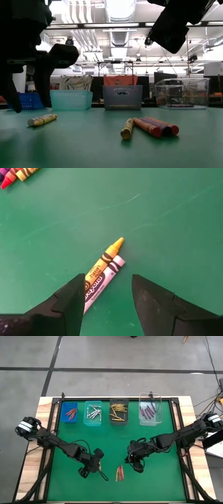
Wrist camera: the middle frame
In the gripper's frame of reference, is the silver-white crayon located at (x=102, y=285) up or down from the jaws' axis, and how much?
Moving 1 centimeter down aligns it.

Quick one: depth of the yellow crayon located at (x=105, y=259)?
Roughly 12 centimeters from the viewpoint.

How much more must the gripper move forward for its fingers to be level with the silver-white crayon located at (x=102, y=285)?
Roughly 1 centimeter.

